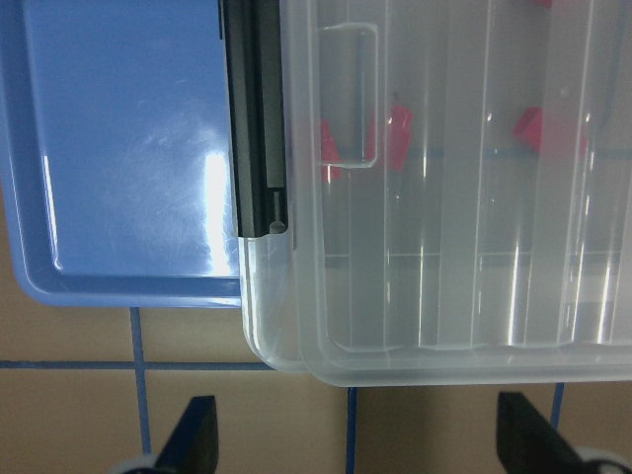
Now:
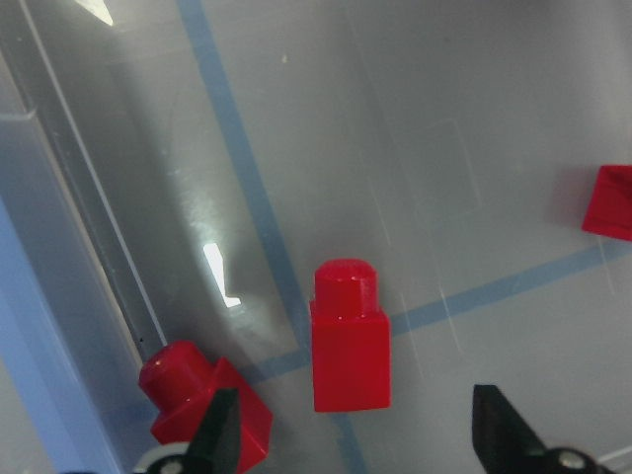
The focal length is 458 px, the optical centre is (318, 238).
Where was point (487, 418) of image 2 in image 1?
on the gripper
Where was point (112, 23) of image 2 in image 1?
out of view
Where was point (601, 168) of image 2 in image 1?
[526, 110]
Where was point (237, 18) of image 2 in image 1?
out of view
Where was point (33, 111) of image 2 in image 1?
out of view
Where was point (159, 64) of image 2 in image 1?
out of view
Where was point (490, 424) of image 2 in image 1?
on the gripper
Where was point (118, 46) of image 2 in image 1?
out of view
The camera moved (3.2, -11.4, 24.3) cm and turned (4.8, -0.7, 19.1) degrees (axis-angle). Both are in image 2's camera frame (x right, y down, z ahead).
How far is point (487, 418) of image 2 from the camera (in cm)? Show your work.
Same point in image 1: it moves with the camera, so can't triangulate
Estimated depth ≈ 13.6 cm
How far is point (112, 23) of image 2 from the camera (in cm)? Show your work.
Same point in image 1: out of view, so can't triangulate
Estimated depth ≈ 18.8 cm
